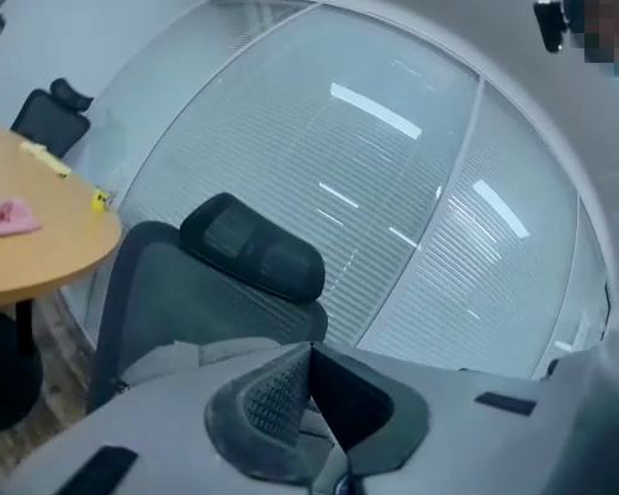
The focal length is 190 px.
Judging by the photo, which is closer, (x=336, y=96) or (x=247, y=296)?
(x=247, y=296)

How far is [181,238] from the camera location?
1.075 ft

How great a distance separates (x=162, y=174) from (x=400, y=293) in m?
0.99

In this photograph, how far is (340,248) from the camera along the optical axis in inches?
23.20

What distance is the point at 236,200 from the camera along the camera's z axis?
415 millimetres

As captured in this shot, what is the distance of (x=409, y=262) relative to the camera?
57.2 cm

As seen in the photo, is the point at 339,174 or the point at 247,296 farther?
the point at 339,174

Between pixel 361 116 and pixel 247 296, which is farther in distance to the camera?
pixel 361 116

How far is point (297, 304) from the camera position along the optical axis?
49.4 centimetres

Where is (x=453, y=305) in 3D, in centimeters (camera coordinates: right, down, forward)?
(52.0, 21.0, 55.8)

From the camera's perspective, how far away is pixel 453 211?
57.9 cm

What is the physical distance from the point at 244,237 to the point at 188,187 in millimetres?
408

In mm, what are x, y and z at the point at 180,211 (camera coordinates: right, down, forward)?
(-471, -135, 596)

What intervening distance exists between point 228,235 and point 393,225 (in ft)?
1.66

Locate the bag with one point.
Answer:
(179, 362)

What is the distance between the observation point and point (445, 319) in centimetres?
55.5

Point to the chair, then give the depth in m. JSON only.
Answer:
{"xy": [247, 251], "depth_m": 0.411}

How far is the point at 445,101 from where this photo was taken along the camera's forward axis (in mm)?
617

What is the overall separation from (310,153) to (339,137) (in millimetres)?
128
